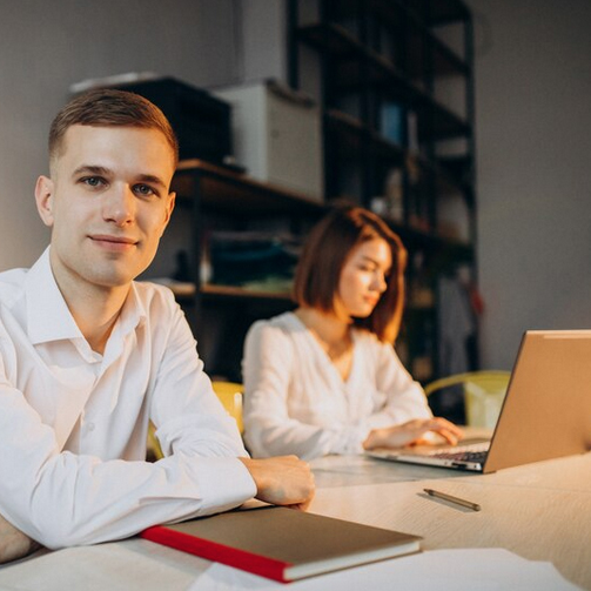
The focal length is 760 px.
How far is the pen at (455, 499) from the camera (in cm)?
124.2
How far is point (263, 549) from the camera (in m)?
0.915
